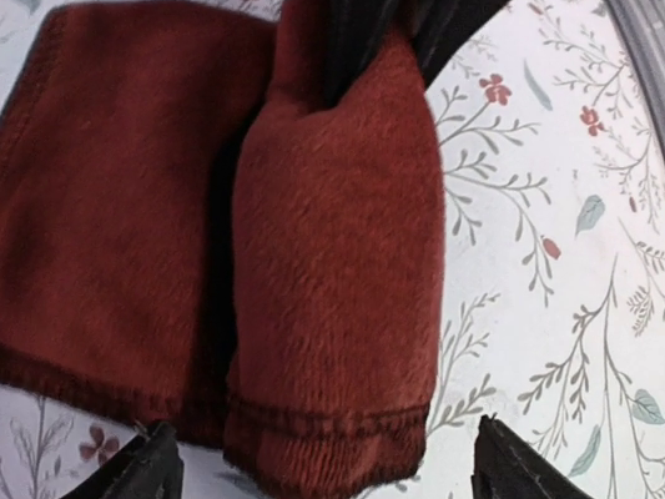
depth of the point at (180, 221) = 11.8 centimetres
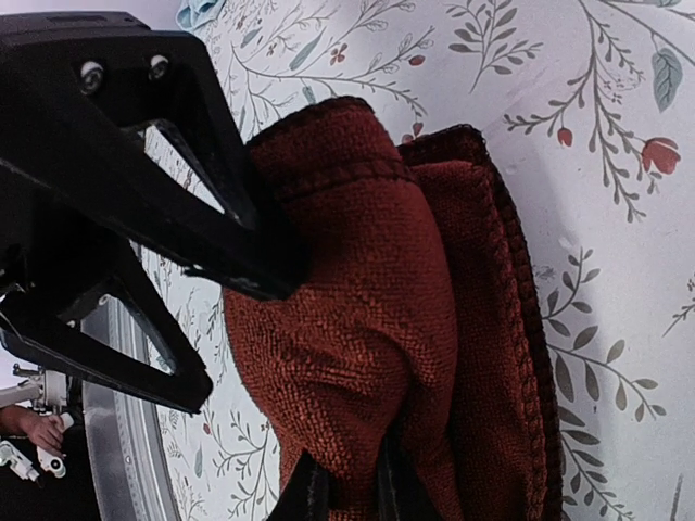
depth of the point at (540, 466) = 8.0 centimetres
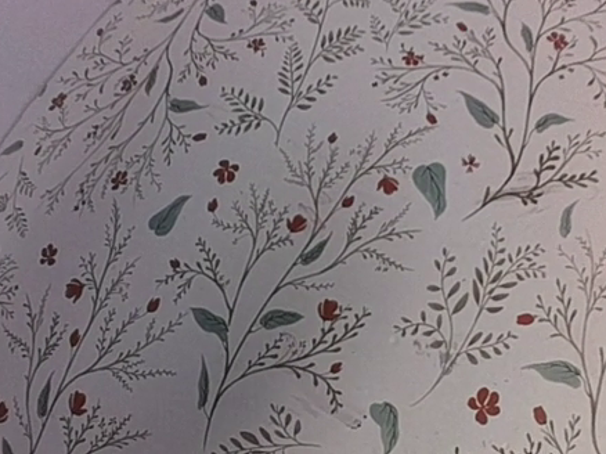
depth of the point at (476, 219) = 24.3 centimetres
